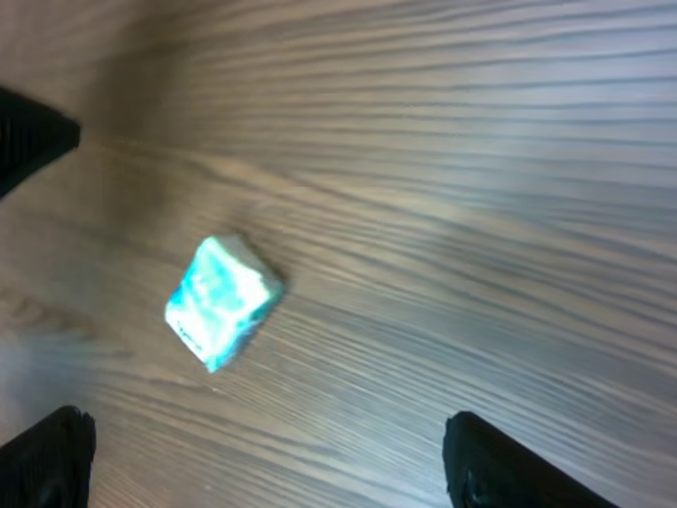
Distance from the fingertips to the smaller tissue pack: 18.9 cm.
